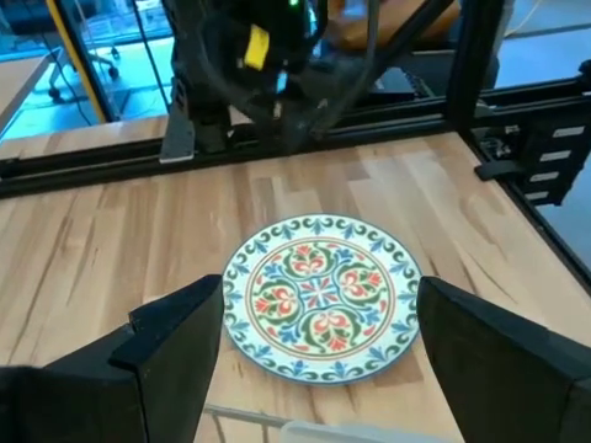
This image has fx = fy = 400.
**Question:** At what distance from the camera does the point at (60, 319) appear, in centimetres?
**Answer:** 41.9 centimetres

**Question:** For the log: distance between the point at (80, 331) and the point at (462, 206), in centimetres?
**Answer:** 46.3 centimetres

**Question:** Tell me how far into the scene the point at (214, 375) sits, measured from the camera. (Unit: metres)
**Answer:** 0.365 metres

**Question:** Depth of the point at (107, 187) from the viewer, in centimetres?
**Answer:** 58.6 centimetres

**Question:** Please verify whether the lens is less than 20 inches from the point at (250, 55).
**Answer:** yes

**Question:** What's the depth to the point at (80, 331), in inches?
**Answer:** 16.0 inches

